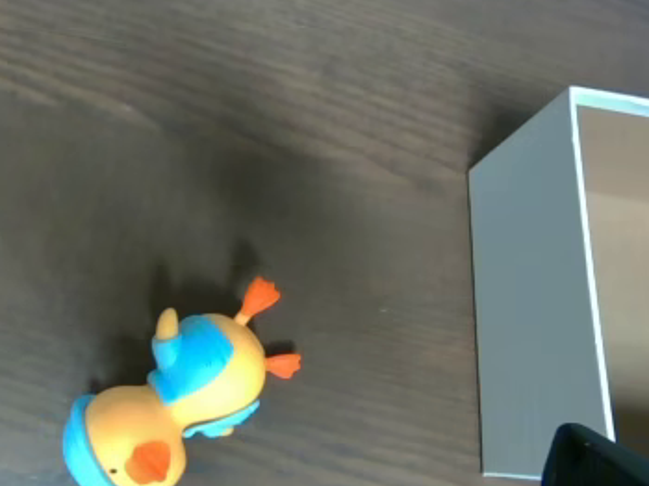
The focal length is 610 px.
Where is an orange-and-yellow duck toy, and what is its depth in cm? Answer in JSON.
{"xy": [130, 422], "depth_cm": 26.0}
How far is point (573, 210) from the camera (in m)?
0.279
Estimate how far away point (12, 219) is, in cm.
32.7
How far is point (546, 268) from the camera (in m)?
0.294
